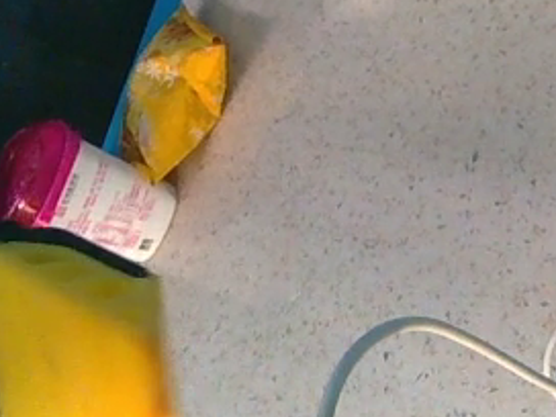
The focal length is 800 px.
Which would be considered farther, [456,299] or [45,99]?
[45,99]

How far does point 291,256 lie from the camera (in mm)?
471

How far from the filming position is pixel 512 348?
0.332 meters

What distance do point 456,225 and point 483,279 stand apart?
0.106 ft

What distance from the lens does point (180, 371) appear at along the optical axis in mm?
528

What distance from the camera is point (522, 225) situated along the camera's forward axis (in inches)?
13.59

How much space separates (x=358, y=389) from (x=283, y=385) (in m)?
0.059

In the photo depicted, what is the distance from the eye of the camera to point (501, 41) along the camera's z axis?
0.385 m

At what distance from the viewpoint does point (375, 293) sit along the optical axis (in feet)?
1.332

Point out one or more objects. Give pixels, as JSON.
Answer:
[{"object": "white strand", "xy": [475, 348]}]

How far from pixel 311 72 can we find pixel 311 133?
4.5 cm

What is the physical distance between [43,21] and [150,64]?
191 mm

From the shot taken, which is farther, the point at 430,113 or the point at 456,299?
the point at 430,113

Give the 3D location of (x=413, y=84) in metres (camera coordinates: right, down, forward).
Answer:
(0.073, -0.067, 0.427)

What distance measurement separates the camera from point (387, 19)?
1.515 ft

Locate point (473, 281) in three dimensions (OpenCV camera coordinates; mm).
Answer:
(88, 32, 357)

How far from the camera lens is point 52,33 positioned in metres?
0.727
